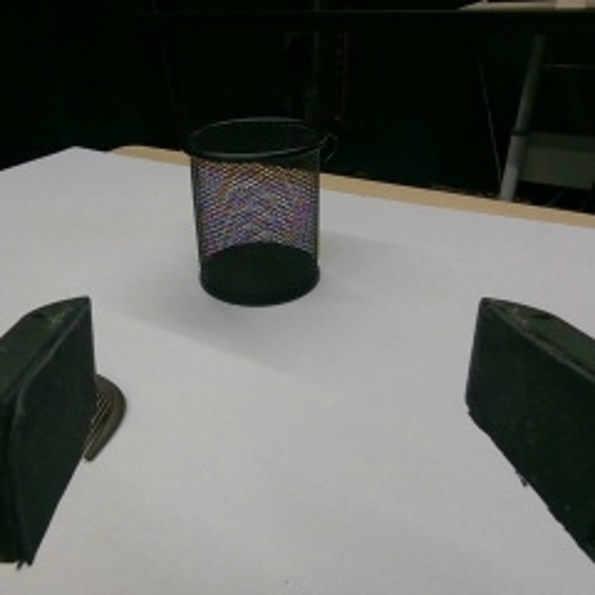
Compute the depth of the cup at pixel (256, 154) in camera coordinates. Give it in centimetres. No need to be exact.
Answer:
roughly 29 cm
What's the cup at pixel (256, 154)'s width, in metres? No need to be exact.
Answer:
roughly 0.08 m
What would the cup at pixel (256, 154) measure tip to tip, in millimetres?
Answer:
roughly 122 mm
